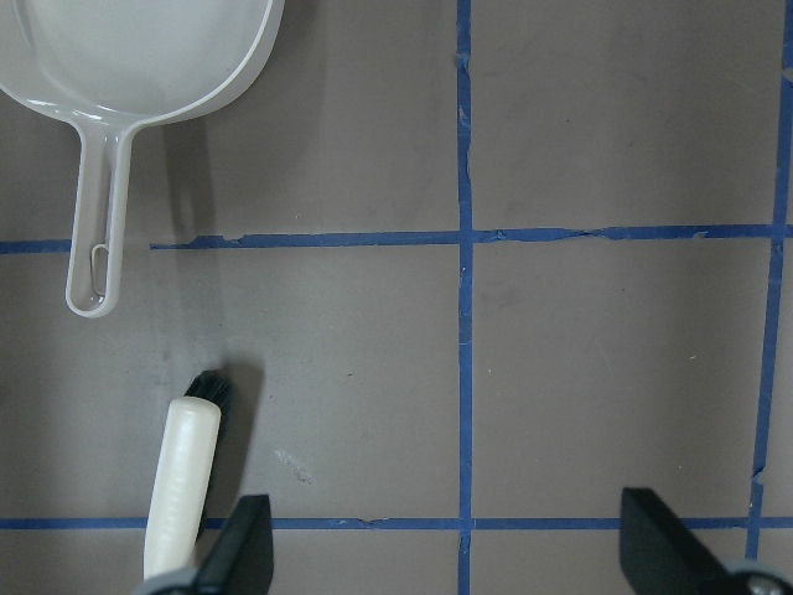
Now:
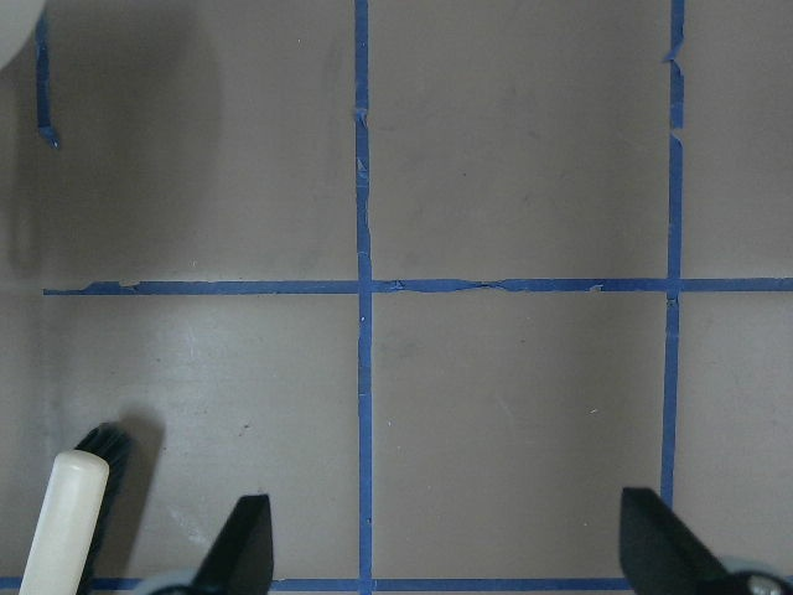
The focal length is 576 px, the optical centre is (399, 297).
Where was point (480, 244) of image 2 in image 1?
[582, 192]
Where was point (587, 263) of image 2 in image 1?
[692, 210]
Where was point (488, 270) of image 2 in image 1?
[590, 219]
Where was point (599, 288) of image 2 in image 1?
[702, 235]
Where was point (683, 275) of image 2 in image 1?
[788, 221]
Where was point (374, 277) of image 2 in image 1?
[475, 227]
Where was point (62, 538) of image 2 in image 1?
[185, 480]
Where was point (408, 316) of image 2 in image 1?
[508, 266]
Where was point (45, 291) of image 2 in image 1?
[151, 246]
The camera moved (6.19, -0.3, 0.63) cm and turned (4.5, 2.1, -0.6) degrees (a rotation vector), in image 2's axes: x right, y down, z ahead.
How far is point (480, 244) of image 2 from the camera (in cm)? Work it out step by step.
Same point in image 1: (582, 192)
Lens distortion: small
Without the rotation = (582, 192) rotated by (-4.5, -2.1, 0.6) degrees = (558, 241)
Parallax in x = 558 - 480 = 78 px
Pixels from centre = 558 - 399 = 159 px
Depth = (focal length · move right - pixels from centre · move ahead) / parallax = (576 · 6.19 - 159 · 0.63) / 78 = (3565.44 - 100.17) / 78 = 3465.27 / 78 = 44.4 cm
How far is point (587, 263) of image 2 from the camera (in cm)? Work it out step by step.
Same point in image 1: (692, 210)
Lens distortion: small
Without the rotation = (692, 210) rotated by (-4.5, -2.1, 0.6) degrees = (664, 260)
Parallax in x = 664 - 587 = 77 px
Pixels from centre = 664 - 399 = 265 px
Depth = (focal length · move right - pixels from centre · move ahead) / parallax = (576 · 6.19 - 265 · 0.63) / 77 = (3565.44 - 166.95) / 77 = 3398.49 / 77 = 44.1 cm
